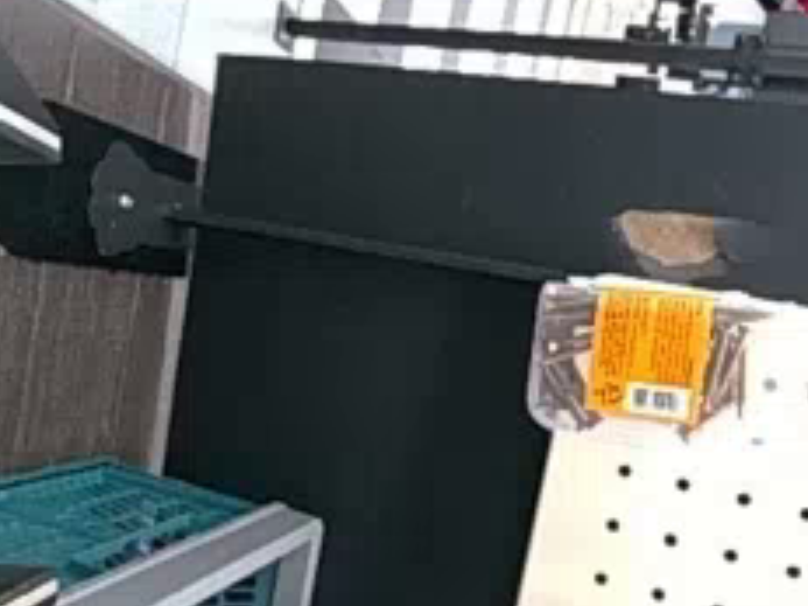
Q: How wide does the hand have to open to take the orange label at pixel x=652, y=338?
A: 4 centimeters wide.
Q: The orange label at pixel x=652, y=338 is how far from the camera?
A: Approximately 30 centimeters.
